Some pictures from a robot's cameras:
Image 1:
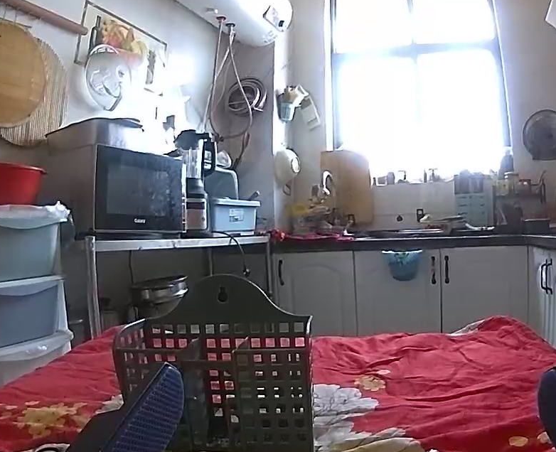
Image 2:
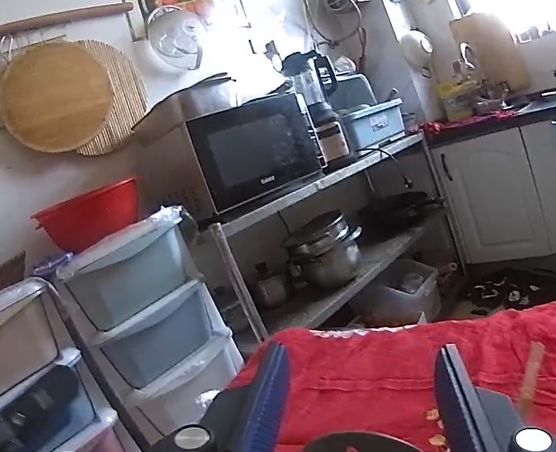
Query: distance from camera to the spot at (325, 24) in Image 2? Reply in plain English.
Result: The camera sees the spot at (325, 24) in Image 2 at a depth of 209.7 cm.
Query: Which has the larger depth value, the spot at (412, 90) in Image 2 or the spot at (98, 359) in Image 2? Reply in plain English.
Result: Between the spot at (412, 90) in Image 2 and the spot at (98, 359) in Image 2, the object deeper in the scene is the spot at (412, 90) in Image 2.
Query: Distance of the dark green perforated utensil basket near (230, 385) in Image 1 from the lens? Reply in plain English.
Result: The distance between the lens and the dark green perforated utensil basket near (230, 385) in Image 1 is 35.1 cm.
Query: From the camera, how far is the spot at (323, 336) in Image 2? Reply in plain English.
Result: The depth of the spot at (323, 336) in Image 2 is 71.1 cm.
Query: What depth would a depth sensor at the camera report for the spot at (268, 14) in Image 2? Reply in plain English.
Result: In camera coordinates, the spot at (268, 14) in Image 2 has a depth of 186.5 cm.
